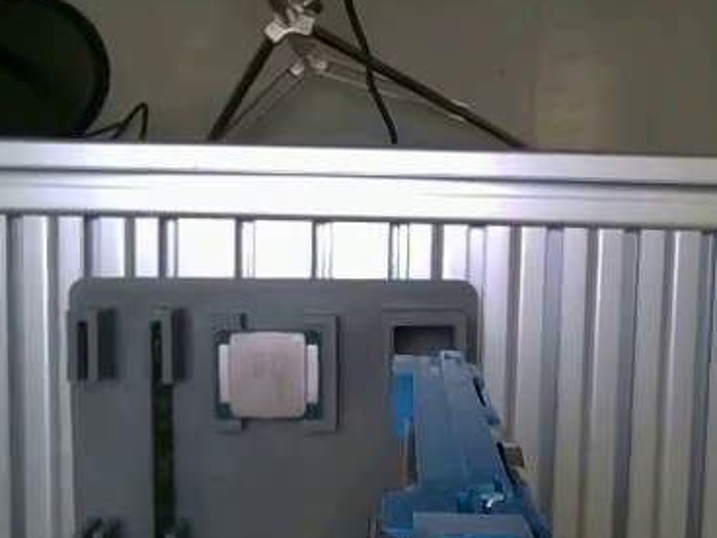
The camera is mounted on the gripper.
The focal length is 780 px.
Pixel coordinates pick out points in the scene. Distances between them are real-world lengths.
Prompt: Distance from point (330, 447) to point (373, 117)?
Response: Approx. 85.8 cm.

Prompt: point (236, 151) further than 28 cm from cam
Answer yes or no.
Response: Yes.

Prompt: What's the range from the camera to point (244, 308)?
Response: Approx. 39.1 cm.

Prompt: How far is point (326, 180) away from point (525, 170)?
Response: Approx. 10.2 cm.

Prompt: Estimate depth: point (197, 184).
Response: Approx. 40.2 cm.

Prompt: Find the depth of point (525, 170).
Response: Approx. 39.5 cm.

Prompt: What distance is point (326, 180) from the camera at?
Response: Approx. 39.9 cm.

Prompt: How far does point (330, 447) lie from the point of view of this shot?
Response: Approx. 39.1 cm.

